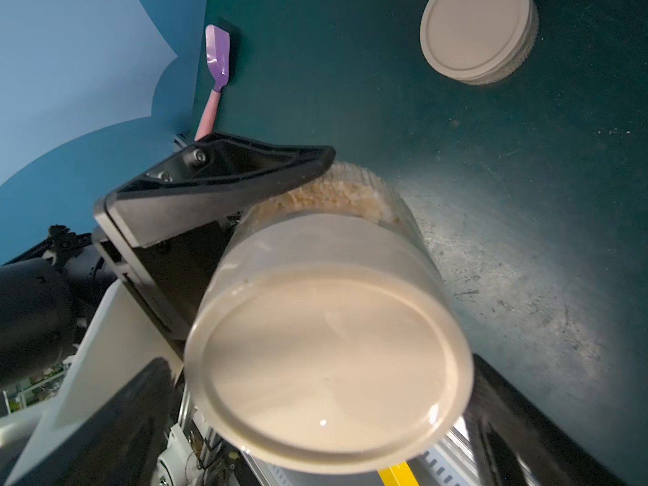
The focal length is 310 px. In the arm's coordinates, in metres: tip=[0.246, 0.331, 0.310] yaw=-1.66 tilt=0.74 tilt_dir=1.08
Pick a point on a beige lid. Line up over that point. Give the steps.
Beige lid: at (329, 367)
Where the gripper would land: (309, 376)
Offset right in the picture: about 0.009 m
Offset up in the picture: about 0.009 m
Picture right, in the arm's axes = (cos(yaw), sin(yaw)) = (cos(-1.66), sin(-1.66)) = (-0.089, -0.996)
Picture up, in the arm's axes = (-sin(yaw), cos(yaw)) = (0.996, -0.089)
Move = offset right * picture right + offset up * picture up = 0.009 * (-0.089, -0.996) + 0.009 * (0.996, -0.089) = (0.008, -0.010) m
Goal = tip + move = (0.246, 0.331) + (0.008, -0.010) = (0.254, 0.321) m
Distance to move = sqrt(0.008^2 + (-0.010)^2) = 0.013 m
Lined up already (within 0.02 m)? 0.013 < 0.02, so yes
